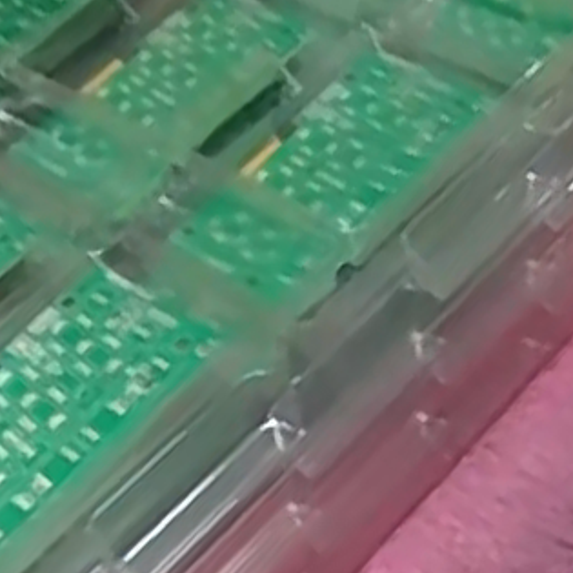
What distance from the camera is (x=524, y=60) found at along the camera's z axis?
1.201 feet

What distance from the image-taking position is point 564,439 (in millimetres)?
324

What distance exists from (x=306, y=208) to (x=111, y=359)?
72 mm

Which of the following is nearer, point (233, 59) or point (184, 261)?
point (184, 261)

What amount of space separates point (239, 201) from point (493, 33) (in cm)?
10.5

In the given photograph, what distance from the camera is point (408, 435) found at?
0.318m

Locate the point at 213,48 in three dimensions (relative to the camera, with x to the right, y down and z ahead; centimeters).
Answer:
(-2.3, -7.6, 38.6)

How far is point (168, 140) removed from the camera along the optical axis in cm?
36.0

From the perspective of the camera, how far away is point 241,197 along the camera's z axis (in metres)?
0.336

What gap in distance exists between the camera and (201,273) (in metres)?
0.321

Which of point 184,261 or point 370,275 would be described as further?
point 184,261

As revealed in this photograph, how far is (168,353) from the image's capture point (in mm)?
291

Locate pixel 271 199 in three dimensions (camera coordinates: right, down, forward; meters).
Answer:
(-0.004, -0.024, 0.333)

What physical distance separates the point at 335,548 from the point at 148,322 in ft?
0.247

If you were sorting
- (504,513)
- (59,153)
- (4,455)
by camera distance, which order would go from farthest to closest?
1. (59,153)
2. (504,513)
3. (4,455)

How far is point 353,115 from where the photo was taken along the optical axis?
1.149ft

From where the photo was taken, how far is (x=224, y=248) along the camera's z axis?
1.066 ft

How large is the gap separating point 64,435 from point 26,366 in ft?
0.083

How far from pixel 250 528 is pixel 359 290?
64mm

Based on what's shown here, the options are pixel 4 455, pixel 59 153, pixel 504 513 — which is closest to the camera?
pixel 4 455

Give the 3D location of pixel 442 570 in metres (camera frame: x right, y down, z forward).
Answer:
(0.041, 0.074, 0.302)

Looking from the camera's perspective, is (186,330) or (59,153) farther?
(59,153)

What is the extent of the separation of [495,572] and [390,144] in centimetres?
12.4
